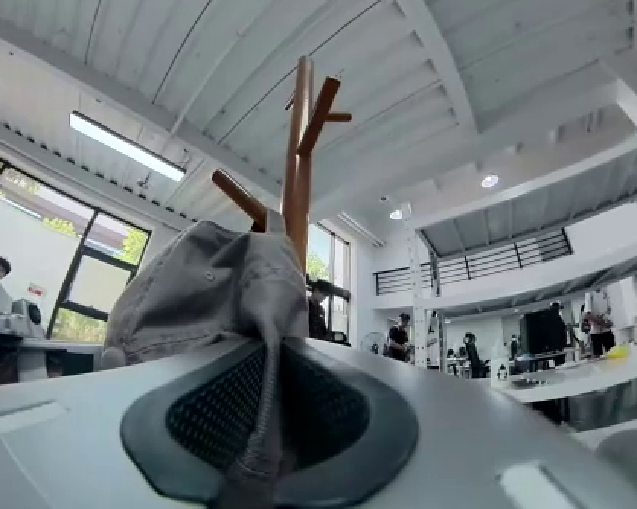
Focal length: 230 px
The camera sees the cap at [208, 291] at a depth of 12 centimeters.
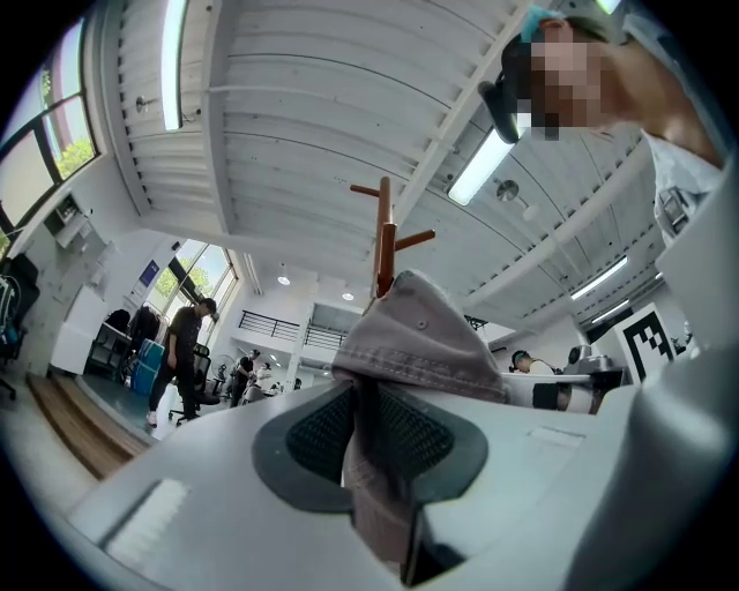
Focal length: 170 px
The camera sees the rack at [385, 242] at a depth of 18 centimeters.
